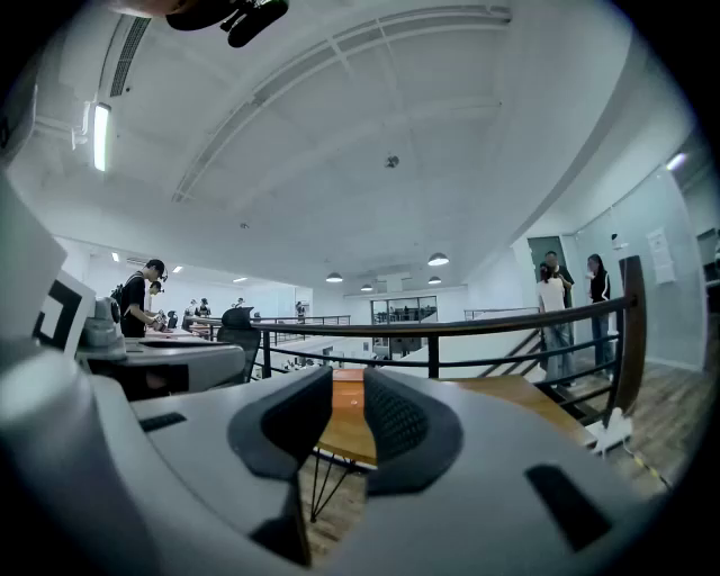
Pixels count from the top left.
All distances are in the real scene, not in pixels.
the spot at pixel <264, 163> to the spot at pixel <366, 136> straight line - 164 centimeters
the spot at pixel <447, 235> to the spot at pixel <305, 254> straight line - 448 centimeters
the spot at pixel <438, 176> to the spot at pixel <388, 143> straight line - 115 centimeters
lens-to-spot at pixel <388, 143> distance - 202 centimeters
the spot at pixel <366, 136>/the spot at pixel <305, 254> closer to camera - the spot at pixel <366, 136>
